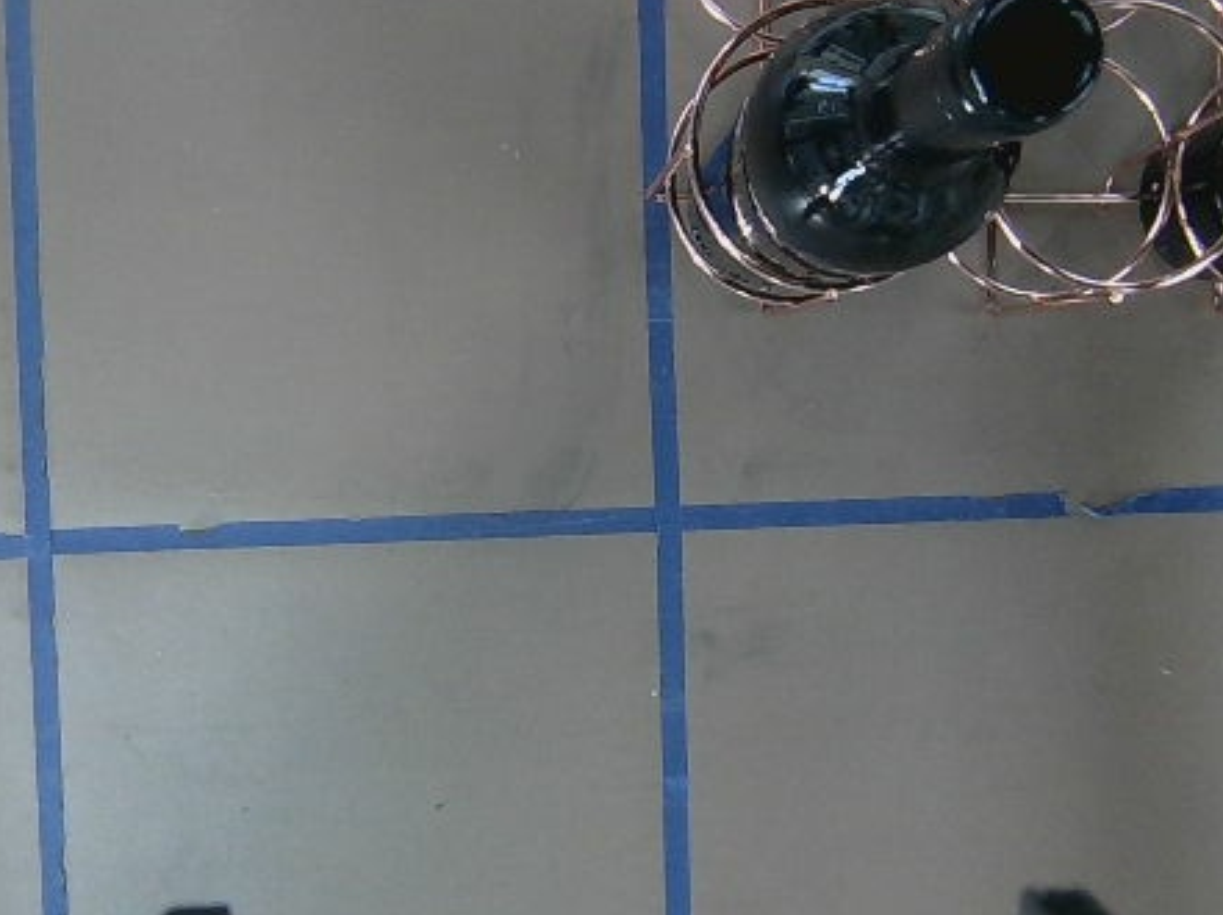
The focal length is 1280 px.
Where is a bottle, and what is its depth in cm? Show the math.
Position in the image: (869, 159)
Endpoints: (865, 3), (957, 244)
Size in the image = sqrt((957 - 865)**2 + (244 - 3)**2) = 258 px
Actual size ~ 6.6 cm
Depth = focal length * actual size / size in the image = 1280 * 6.6 / 258 = 32.7 cm
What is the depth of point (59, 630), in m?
0.499
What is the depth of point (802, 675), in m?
0.499
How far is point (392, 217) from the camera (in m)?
0.493
